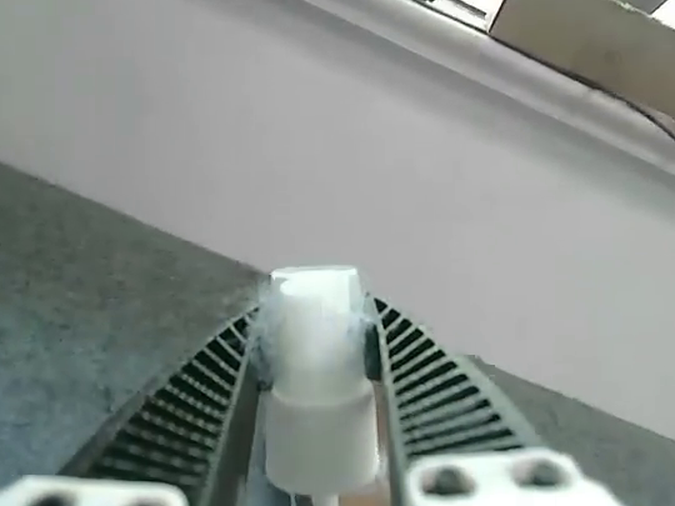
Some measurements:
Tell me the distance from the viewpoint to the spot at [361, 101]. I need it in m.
Its depth is about 0.450 metres.

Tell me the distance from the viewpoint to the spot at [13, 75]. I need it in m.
Its depth is about 0.449 metres.

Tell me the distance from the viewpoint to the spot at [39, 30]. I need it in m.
Its depth is about 0.430 metres.

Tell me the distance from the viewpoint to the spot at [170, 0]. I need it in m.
Its depth is about 0.415 metres.

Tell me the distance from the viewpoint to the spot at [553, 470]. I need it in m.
Its depth is about 0.081 metres.

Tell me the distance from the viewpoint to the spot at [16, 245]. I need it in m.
Its depth is about 0.407 metres.

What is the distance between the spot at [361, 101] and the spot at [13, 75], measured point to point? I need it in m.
Around 0.286 metres, point to point.

